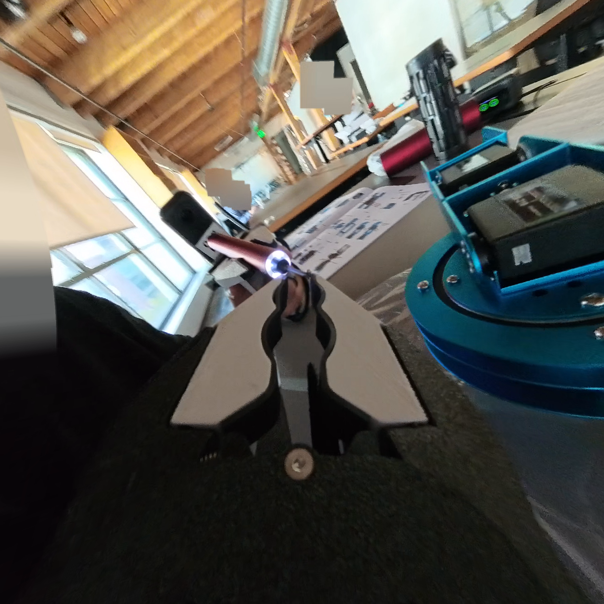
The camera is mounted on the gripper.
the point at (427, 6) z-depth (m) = 4.0
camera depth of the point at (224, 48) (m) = 4.8
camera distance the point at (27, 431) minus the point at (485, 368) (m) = 0.1
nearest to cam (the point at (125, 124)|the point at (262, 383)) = point at (262, 383)
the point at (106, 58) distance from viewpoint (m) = 3.3
